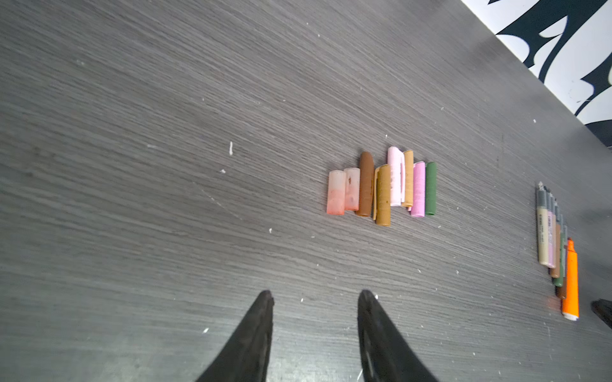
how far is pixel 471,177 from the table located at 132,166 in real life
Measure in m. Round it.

approximately 0.37 m

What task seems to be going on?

Pens and their caps seem to be getting sorted into separate groups.

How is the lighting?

Fairly even, slightly dim

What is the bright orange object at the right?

A marker or pen

